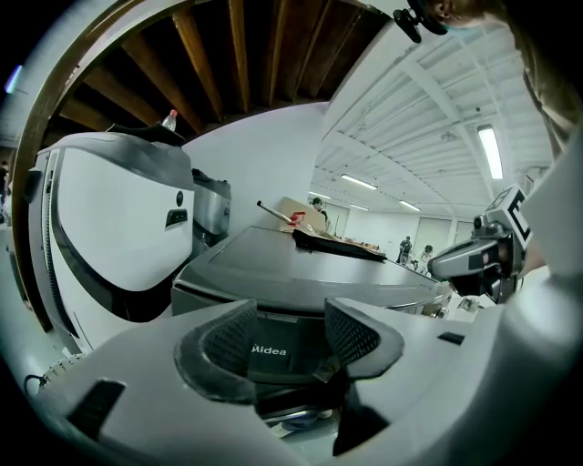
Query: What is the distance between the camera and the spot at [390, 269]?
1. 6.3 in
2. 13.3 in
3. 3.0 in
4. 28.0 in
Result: 2
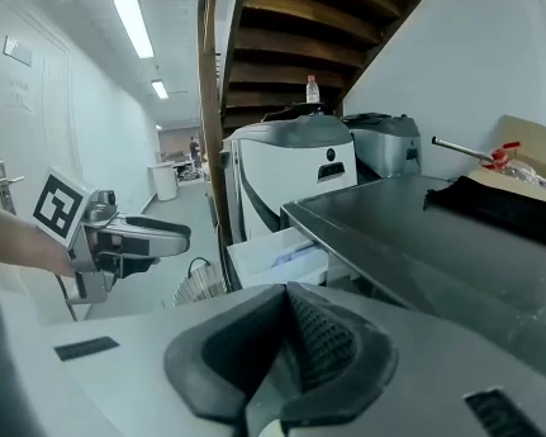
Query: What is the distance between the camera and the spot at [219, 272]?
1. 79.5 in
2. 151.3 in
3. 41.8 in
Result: 3
